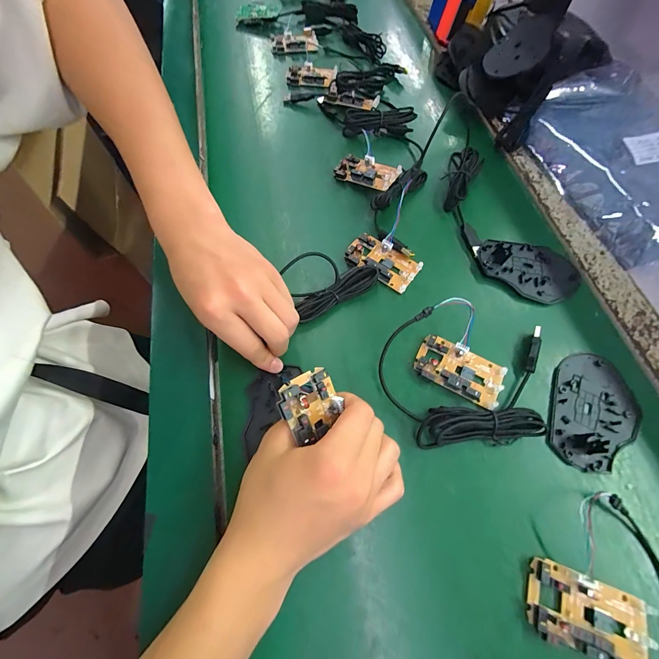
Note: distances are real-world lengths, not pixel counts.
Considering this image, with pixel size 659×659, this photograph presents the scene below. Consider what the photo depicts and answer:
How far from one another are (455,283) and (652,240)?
229 millimetres

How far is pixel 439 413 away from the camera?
254 mm

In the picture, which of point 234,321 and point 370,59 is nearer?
point 234,321

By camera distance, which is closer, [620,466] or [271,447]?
[271,447]

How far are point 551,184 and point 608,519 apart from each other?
1.261 feet

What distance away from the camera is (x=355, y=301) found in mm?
321

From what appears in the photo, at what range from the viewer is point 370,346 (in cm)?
29.6

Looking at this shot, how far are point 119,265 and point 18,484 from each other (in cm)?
66.4

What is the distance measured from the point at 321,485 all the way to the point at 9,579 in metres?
0.357

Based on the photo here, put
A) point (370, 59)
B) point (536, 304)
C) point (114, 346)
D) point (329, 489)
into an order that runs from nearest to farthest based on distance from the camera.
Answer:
point (329, 489), point (536, 304), point (114, 346), point (370, 59)

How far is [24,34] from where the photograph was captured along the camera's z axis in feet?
0.717

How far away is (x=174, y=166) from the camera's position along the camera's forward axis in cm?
24.8

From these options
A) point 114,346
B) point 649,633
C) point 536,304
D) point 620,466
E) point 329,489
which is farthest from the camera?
point 114,346

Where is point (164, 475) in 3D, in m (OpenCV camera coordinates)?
(-0.133, 0.118, 0.245)

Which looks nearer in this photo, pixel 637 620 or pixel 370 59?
pixel 637 620

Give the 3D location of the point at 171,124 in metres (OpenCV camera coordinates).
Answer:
(-0.133, -0.173, 0.256)

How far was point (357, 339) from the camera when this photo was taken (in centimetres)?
30.2

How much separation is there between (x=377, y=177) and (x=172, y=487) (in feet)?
1.283

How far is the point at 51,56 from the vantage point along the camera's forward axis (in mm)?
235

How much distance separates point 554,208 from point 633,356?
0.197m

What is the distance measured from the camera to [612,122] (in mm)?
380

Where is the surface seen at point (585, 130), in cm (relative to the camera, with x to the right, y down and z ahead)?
(33.3, -25.8, 39.4)

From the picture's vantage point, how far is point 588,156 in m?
0.383
